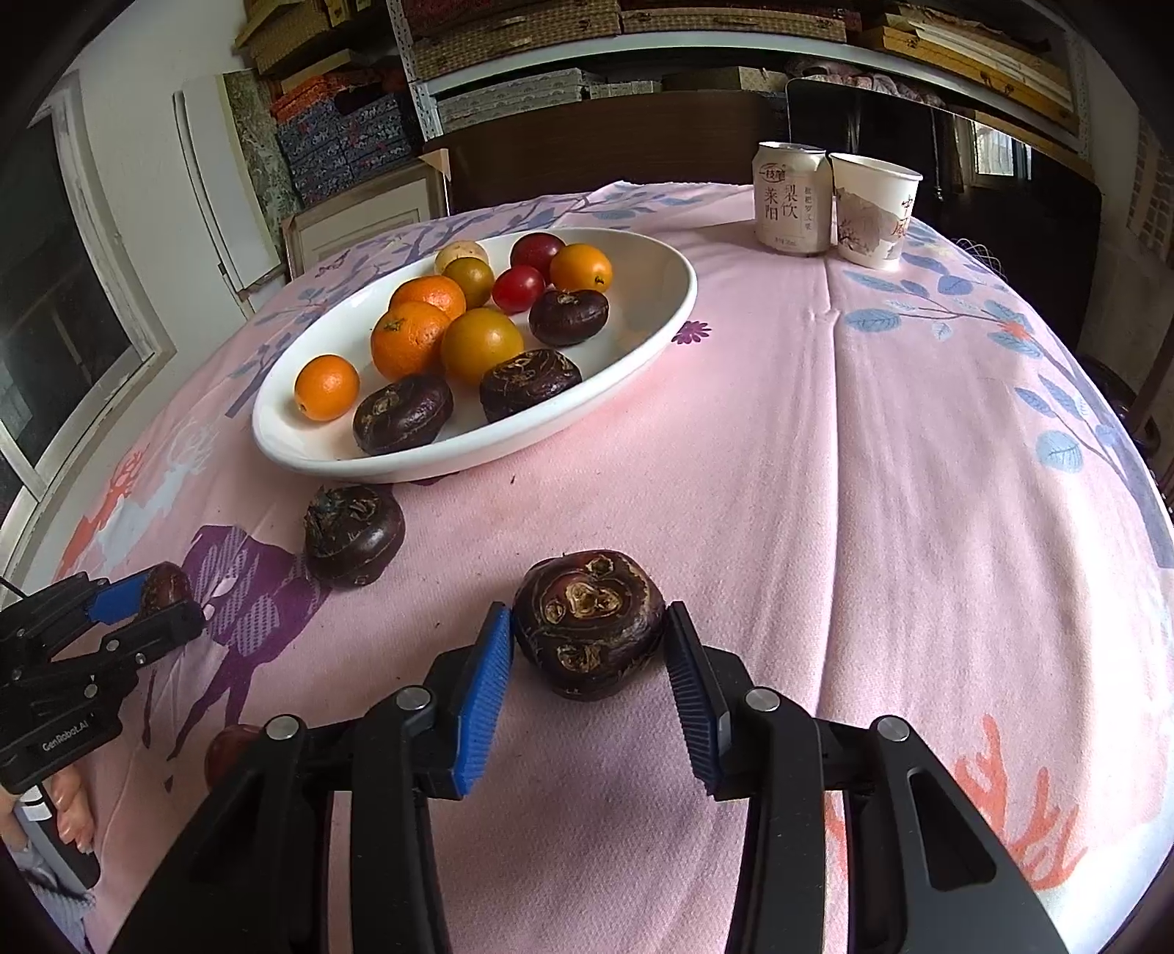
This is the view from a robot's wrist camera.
- I need the 3D location of the paper cup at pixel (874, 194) in the camera's coordinate frame (x right, y down, z forward). What is it in mm?
= (199, -215, 215)
